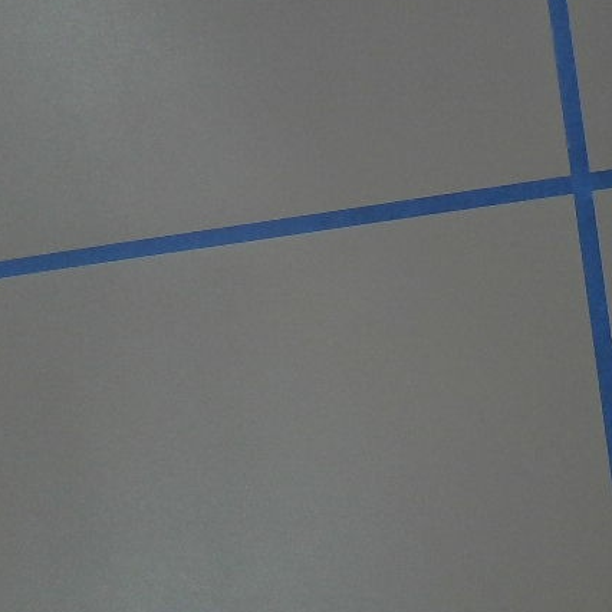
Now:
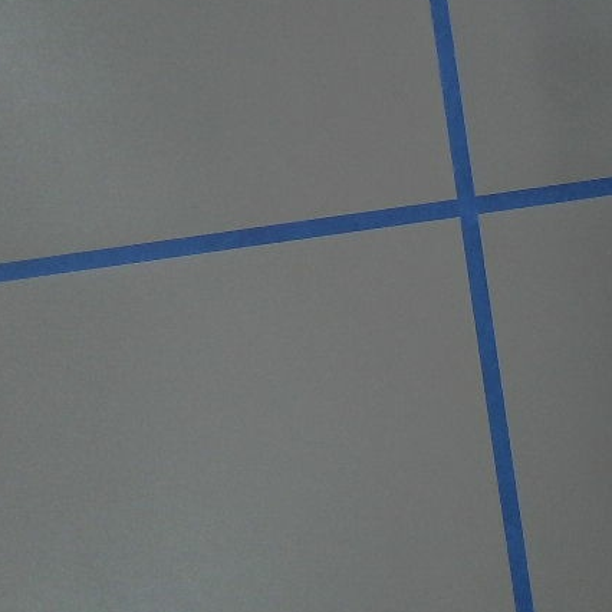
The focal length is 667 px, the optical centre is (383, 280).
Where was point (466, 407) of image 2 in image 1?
[577, 388]
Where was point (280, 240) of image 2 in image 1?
[391, 219]
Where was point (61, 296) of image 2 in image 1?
[183, 273]
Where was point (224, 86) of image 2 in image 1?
[337, 67]
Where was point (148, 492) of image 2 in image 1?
[264, 461]
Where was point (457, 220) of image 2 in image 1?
[571, 197]
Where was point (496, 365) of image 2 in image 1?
[609, 346]
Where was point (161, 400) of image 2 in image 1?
[276, 373]
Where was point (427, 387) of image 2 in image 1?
[537, 366]
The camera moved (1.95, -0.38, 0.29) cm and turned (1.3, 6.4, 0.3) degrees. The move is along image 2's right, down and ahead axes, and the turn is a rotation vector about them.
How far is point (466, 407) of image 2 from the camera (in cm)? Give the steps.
Same point in image 1: (577, 388)
Lens distortion: small
Without the rotation = (577, 388) rotated by (-1.3, -6.4, -0.3) degrees = (500, 400)
Shift in x = 500 - 466 = 34 px
Pixels from centre = 500 - 383 = 117 px
Depth = (focal length * move right - pixels from centre * move ahead) / shift = (667 * 1.95 - 117 * 0.29) / 34 = (1300.65 - 33.93) / 34 = 1266.72 / 34 = 37.3 cm
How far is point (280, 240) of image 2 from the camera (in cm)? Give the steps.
Same point in image 1: (391, 219)
Lens distortion: small
Without the rotation = (391, 219) rotated by (-1.3, -6.4, -0.3) degrees = (316, 234)
Shift in x = 316 - 280 = 36 px
Pixels from centre = 316 - 383 = -67 px
Depth = (focal length * move right - pixels from centre * move ahead) / shift = (667 * 1.95 - (-67) * 0.29) / 36 = (1300.65 - (-19.43)) / 36 = 1320.08 / 36 = 36.7 cm
